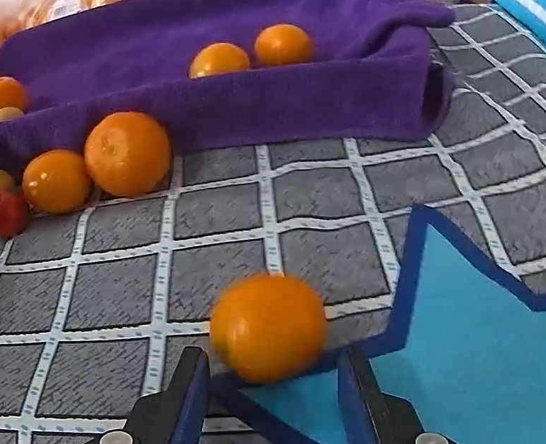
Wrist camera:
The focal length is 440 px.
### Calculate the distance from the surface at (262, 368) to the surface at (2, 61).
0.367 m.

### Which is the more faraway one, the surface at (471, 75) or the surface at (26, 301)?
The surface at (471, 75).

### What's the z-distance of the surface at (454, 411) from the camera?
0.108 m.

### Looking at this photo, is the surface at (479, 186) farther from the camera than the surface at (262, 368)?
Yes.

### Guess how far the surface at (42, 259) is from the lens.
0.175 m.

### what depth is the surface at (2, 61) at
0.319 m.

